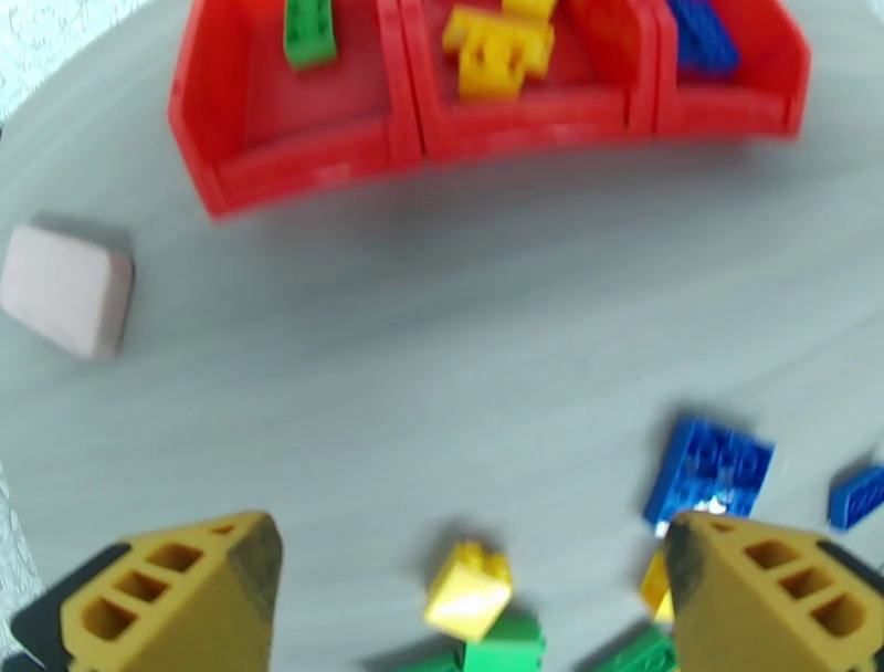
> Along the image's horizontal, which way should someone push the green lego @ (311, 45) to move it toward the blue brick @ (713, 460), right or left?
right
> Viewing this photo on a small screen that starts at the top and scrolls down, which of the green lego @ (311, 45) or the yellow brick @ (471, 591) comes into view first?
the green lego
> Which way, right or left, would the blue brick @ (713, 460) travel in the picture if someone kicked it straight away from the green lego @ (311, 45)?
right
> With y measured downward from the top of the image, whose center has the higher y number, the blue brick @ (713, 460) or the yellow brick @ (471, 591)?
the yellow brick
